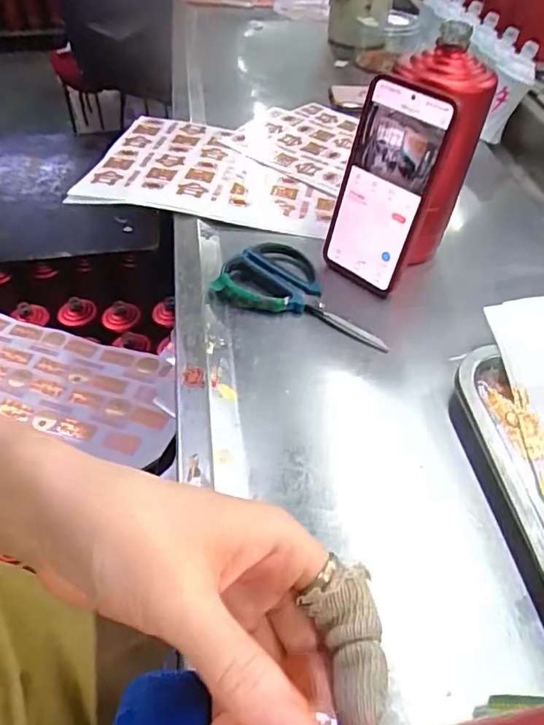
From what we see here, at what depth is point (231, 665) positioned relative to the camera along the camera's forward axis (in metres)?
0.172

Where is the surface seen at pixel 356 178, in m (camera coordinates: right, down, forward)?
(0.073, -0.161, 0.482)

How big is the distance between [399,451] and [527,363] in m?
0.131

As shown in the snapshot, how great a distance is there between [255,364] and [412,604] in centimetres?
20.8

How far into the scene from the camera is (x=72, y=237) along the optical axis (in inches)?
48.95

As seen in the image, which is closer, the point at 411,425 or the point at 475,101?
the point at 411,425

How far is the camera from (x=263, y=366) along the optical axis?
0.443m

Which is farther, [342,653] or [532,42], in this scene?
[532,42]

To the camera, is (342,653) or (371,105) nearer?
(342,653)

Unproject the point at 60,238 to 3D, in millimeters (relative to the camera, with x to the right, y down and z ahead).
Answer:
(-477, -279, 1246)

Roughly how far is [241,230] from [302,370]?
0.664 feet

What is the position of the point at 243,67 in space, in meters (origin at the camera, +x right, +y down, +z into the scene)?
(-0.059, -0.602, 1.129)

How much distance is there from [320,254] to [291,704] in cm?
42.0

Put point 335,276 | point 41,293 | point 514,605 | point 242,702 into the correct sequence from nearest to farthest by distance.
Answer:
point 242,702 < point 514,605 < point 335,276 < point 41,293

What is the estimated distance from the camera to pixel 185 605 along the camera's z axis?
175 millimetres

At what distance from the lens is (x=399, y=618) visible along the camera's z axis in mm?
319

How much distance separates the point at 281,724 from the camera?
0.559 ft

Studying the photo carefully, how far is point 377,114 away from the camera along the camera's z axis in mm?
456

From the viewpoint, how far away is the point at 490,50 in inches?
31.87

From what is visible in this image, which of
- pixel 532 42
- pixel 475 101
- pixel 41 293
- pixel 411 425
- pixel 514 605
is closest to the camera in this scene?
pixel 514 605

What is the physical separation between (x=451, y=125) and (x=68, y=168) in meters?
1.184

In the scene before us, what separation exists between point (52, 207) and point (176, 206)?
0.849 meters

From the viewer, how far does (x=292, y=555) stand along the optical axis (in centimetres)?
21.1
